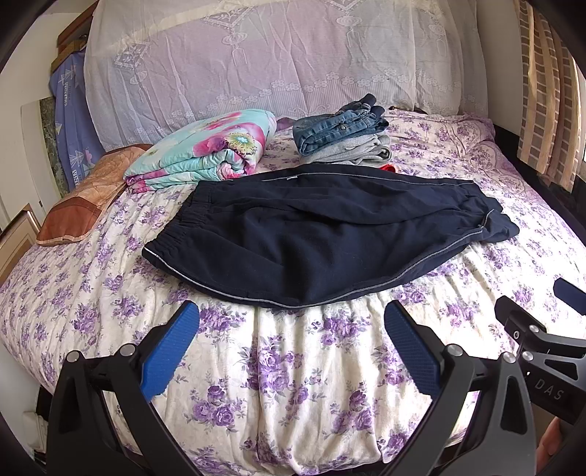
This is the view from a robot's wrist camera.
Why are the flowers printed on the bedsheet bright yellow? The flowers on the bedsheet aren't yellow; they are purple.
Point [160, 365] or the folded floral quilt @ [205, 150]: which one is farther away from the camera? the folded floral quilt @ [205, 150]
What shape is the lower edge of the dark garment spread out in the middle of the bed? A wide curve
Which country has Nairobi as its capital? Kenya
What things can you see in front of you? Bed, dark garment, folded jeans, rolled blanket, pillow, curtains
